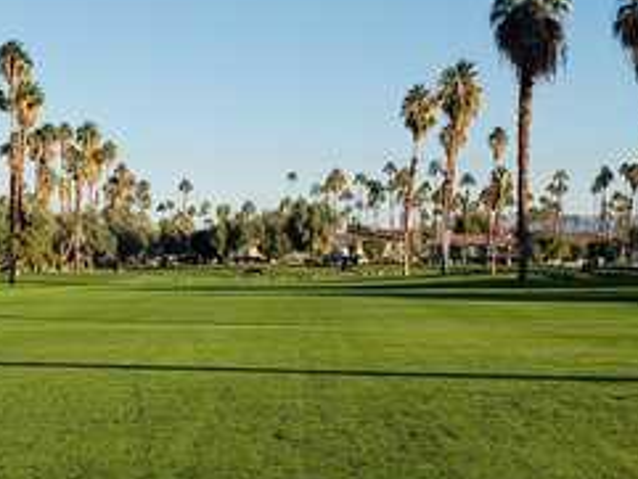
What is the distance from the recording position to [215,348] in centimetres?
2587

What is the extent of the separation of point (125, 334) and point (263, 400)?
50.9ft

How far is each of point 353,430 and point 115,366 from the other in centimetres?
886

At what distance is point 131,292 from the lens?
252 feet

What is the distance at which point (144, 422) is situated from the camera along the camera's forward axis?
14.1 meters

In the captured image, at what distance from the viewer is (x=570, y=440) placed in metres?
12.6

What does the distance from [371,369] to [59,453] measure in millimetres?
9411

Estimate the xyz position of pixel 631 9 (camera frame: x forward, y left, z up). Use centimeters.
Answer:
(6859, -1731, 1275)

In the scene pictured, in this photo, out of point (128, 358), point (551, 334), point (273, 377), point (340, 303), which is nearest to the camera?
point (273, 377)

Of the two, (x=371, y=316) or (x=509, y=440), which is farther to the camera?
(x=371, y=316)

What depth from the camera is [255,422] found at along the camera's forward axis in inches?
554

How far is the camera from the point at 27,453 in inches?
470

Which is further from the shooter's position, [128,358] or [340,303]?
[340,303]

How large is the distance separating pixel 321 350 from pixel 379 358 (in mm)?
2317

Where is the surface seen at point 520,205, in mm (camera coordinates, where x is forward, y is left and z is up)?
(77170, -12656, 2135)

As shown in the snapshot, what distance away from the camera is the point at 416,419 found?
14.3 metres

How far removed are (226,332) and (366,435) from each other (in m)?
19.2

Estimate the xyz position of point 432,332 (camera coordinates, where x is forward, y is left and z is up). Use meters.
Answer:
(31.41, -2.93, -2.40)

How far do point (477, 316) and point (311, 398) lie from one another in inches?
986

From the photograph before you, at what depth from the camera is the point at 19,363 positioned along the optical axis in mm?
22300

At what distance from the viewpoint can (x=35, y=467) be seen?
36.8 ft

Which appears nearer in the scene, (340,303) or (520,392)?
(520,392)

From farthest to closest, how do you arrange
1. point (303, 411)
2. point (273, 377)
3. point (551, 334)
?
point (551, 334) → point (273, 377) → point (303, 411)
